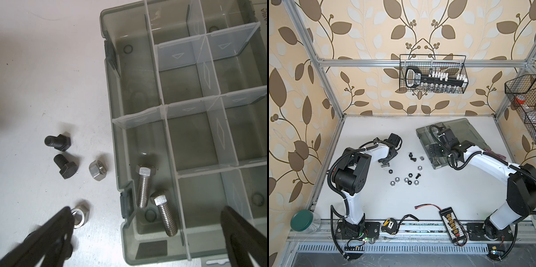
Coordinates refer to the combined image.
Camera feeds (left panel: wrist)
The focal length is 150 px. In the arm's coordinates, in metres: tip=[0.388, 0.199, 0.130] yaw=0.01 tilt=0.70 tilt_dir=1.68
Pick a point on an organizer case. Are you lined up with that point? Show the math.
Organizer case: pixel (114, 92)
Going straight down, the gripper lands at: (152, 188)
Offset right in the picture ≈ -0.050 m
Offset up in the picture ≈ 0.121 m
Picture right, in the arm's axes = (cos(yaw), sin(yaw)) = (cos(0.01), sin(0.01)) = (1.000, 0.010)
Picture up, in the arm's axes = (-sin(yaw), cos(yaw)) = (-0.010, 1.000)
Move = offset right · picture right + offset up · picture up = -0.050 · (1.000, 0.010) + 0.121 · (-0.010, 1.000) = (-0.051, 0.120) m
Target = tip + move = (0.388, 0.199) + (-0.051, 0.120) = (0.337, 0.319) m
Distance to move = √((-0.051)² + 0.120²) = 0.130 m
Lined up (within 0.02 m)? 0.130 ≥ 0.02, so no
